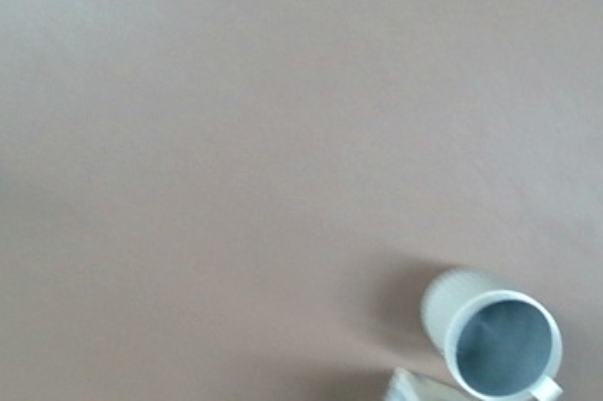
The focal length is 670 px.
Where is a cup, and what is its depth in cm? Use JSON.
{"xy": [498, 339], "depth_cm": 57.2}
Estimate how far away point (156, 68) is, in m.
0.54
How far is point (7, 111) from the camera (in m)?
0.53
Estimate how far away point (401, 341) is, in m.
0.58
